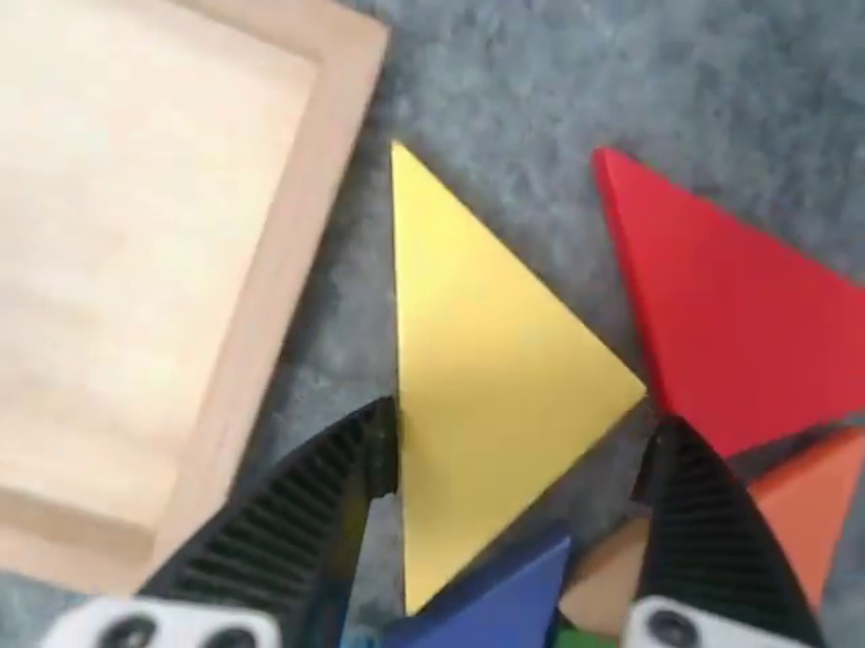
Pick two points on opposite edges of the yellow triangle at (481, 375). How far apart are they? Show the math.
Physical size ≈ 4.6 cm
Endpoints: (399, 378), (630, 370)
Size in the image = √((630 − 399)² + (378 − 370)²) = 231 px
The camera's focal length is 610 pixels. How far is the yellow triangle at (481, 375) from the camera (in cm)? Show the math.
Depth = focal length × physical size ÷ size in the image = 610 × 4.6 ÷ 231 = 12.1 cm
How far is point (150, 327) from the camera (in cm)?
12.2
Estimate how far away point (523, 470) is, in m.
0.121
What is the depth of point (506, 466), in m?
0.121
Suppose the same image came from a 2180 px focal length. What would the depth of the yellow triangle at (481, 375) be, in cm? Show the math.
Depth = focal length × physical size ÷ size in the image = 2180 × 4.6 ÷ 231 = 43.4 cm
